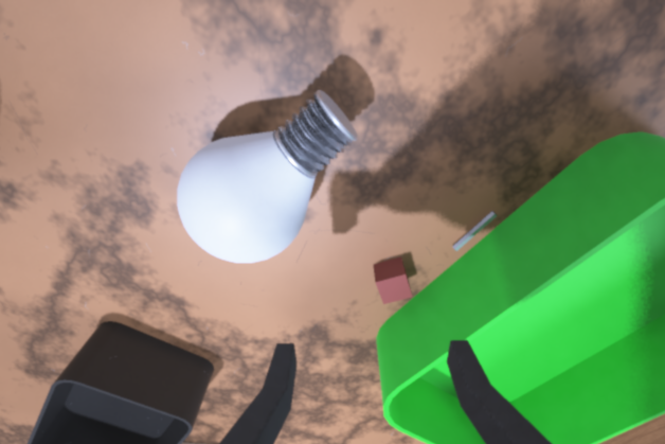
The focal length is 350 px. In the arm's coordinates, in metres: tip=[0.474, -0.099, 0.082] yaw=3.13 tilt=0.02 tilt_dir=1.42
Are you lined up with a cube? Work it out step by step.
Cube: pixel (392, 281)
Going straight down, the gripper lands at: (362, 249)
Error right in the picture ≈ 0.017 m
Error up in the picture ≈ -0.011 m
Picture right, in the arm's axes = (cos(yaw), sin(yaw)) = (cos(3.13), sin(3.13)) = (-1.000, 0.012)
Picture up, in the arm's axes = (-sin(yaw), cos(yaw)) = (-0.012, -1.000)
Move = error right · picture right + error up · picture up = 0.017 · (-1.000, 0.012) + (-0.011) · (-0.012, -1.000) = (-0.017, 0.011) m
Goal = tip + move = (0.474, -0.099) + (-0.017, 0.011) = (0.457, -0.088) m
Length of the move = √((-0.017)² + 0.011²) = 0.02025 m
Lined up (within 0.02 m)? 0.02025 ≥ 0.02, so no
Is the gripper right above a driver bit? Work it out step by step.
Driver bit: pixel (474, 230)
Going straight down, the gripper lands at: (362, 249)
Error right in the picture ≈ 0.066 m
Error up in the picture ≈ 0.014 m
Picture right, in the arm's axes = (cos(yaw), sin(yaw)) = (cos(3.13), sin(3.13)) = (-1.000, 0.012)
Picture up, in the arm's axes = (-sin(yaw), cos(yaw)) = (-0.012, -1.000)
Move = error right · picture right + error up · picture up = 0.066 · (-1.000, 0.012) + 0.014 · (-0.012, -1.000) = (-0.066, -0.013) m
Goal = tip + move = (0.474, -0.099) + (-0.066, -0.013) = (0.408, -0.112) m
Length of the move = √((-0.066)² + (-0.013)²) = 0.067 m
Lined up (within 0.02 m)? 0.067 ≥ 0.02, so no
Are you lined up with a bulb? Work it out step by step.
Bulb: pixel (259, 183)
Going straight down, the gripper lands at: (362, 249)
Error right in the picture ≈ -0.044 m
Error up in the picture ≈ 0.064 m
Picture right, in the arm's axes = (cos(yaw), sin(yaw)) = (cos(3.13), sin(3.13)) = (-1.000, 0.012)
Picture up, in the arm's axes = (-sin(yaw), cos(yaw)) = (-0.012, -1.000)
Move = error right · picture right + error up · picture up = -0.044 · (-1.000, 0.012) + 0.064 · (-0.012, -1.000) = (0.043, -0.065) m
Goal = tip + move = (0.474, -0.099) + (0.043, -0.065) = (0.517, -0.164) m
Length of the move = √(0.043² + (-0.065)²) = 0.078 m
Lined up (within 0.02 m)? 0.078 ≥ 0.02, so no
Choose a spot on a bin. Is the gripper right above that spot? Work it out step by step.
Bin: pixel (611, 313)
Going straight down, the gripper lands at: (362, 249)
Error right in the picture ≈ 0.173 m
Error up in the picture ≈ -0.055 m
Picture right, in the arm's axes = (cos(yaw), sin(yaw)) = (cos(3.13), sin(3.13)) = (-1.000, 0.012)
Picture up, in the arm's axes = (-sin(yaw), cos(yaw)) = (-0.012, -1.000)
Move = error right · picture right + error up · picture up = 0.173 · (-1.000, 0.012) + (-0.055) · (-0.012, -1.000) = (-0.172, 0.057) m
Goal = tip + move = (0.474, -0.099) + (-0.172, 0.057) = (0.302, -0.042) m
Length of the move = √((-0.172)² + 0.057²) = 0.181 m
Lined up (within 0.02 m)? 0.181 ≥ 0.02, so no
